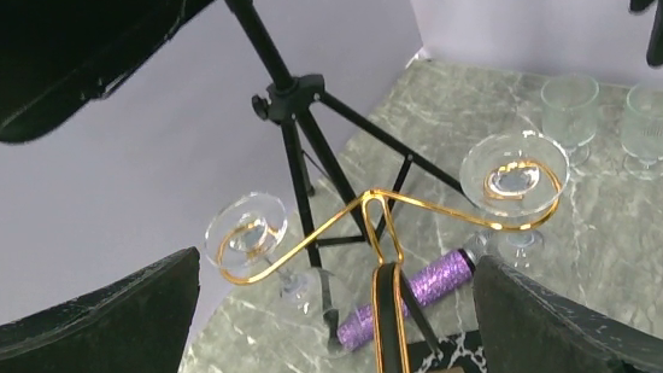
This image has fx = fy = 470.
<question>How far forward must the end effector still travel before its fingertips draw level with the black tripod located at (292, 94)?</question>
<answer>about 29.8 centimeters</answer>
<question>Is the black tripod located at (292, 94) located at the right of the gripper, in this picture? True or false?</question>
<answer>false</answer>
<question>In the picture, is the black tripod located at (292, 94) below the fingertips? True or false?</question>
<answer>false</answer>
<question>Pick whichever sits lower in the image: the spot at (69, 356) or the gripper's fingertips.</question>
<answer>the spot at (69, 356)</answer>
